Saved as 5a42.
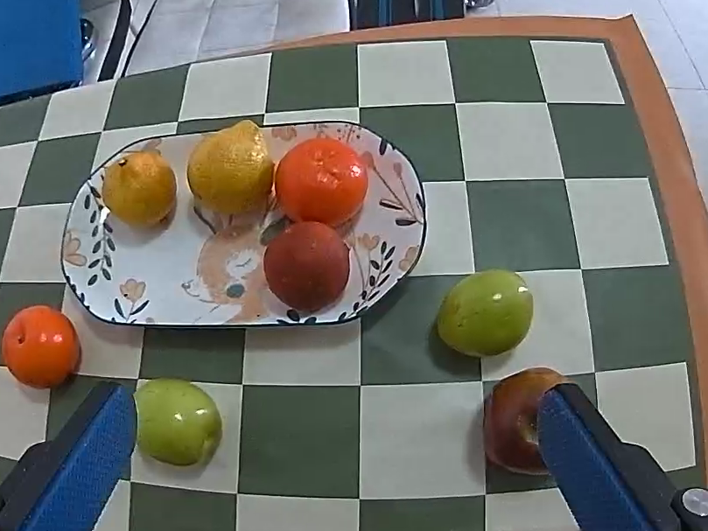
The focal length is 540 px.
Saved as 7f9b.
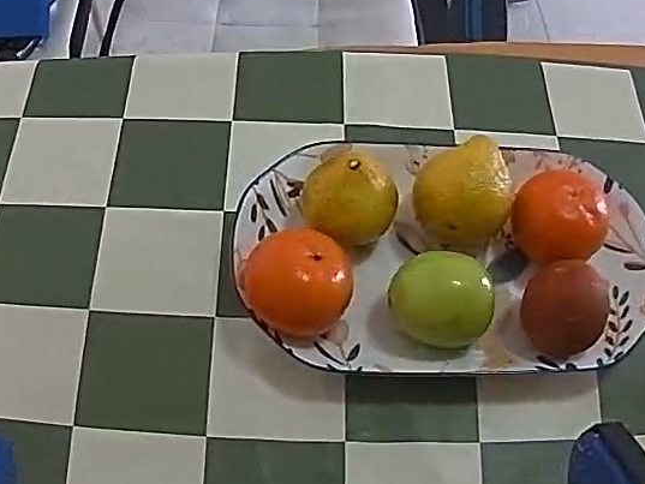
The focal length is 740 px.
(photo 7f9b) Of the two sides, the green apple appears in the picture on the right.
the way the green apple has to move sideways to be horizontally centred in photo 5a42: right.
